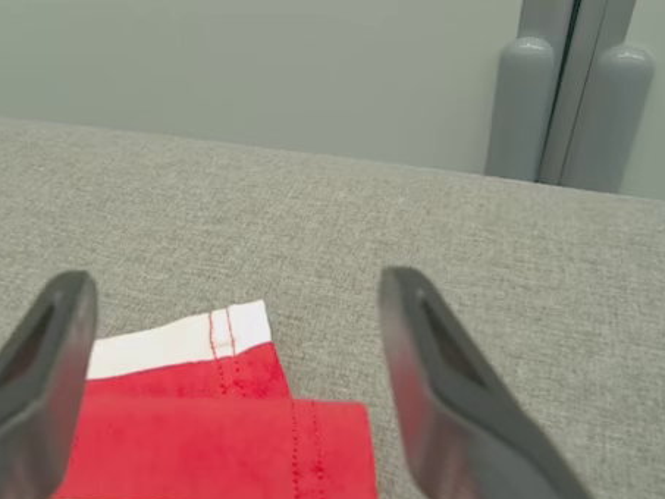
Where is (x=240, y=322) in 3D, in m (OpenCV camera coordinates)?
(-0.027, 0.021, 0.211)

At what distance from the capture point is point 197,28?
0.64 meters

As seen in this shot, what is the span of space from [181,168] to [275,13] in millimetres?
361

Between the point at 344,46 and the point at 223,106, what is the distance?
0.14m

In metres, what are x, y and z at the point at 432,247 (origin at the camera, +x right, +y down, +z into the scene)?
(0.033, -0.001, 0.256)

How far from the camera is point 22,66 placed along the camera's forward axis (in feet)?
2.38

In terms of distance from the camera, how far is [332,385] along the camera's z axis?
0.686 feet

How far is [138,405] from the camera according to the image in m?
0.18

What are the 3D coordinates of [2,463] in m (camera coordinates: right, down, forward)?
(-0.035, 0.023, 0.072)

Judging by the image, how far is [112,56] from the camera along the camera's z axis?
2.258 ft

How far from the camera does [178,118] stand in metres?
0.71

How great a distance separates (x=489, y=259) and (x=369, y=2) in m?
0.39

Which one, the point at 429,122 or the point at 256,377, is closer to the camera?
the point at 256,377

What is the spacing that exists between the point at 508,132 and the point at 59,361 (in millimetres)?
588

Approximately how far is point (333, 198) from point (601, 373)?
0.11 m

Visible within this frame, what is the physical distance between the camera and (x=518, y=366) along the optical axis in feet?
0.71

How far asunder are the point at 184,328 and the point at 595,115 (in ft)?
1.59

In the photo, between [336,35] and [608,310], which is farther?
[336,35]

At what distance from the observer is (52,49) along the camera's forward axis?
701 mm

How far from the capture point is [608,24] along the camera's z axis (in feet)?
1.84

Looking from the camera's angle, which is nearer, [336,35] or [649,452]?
[649,452]
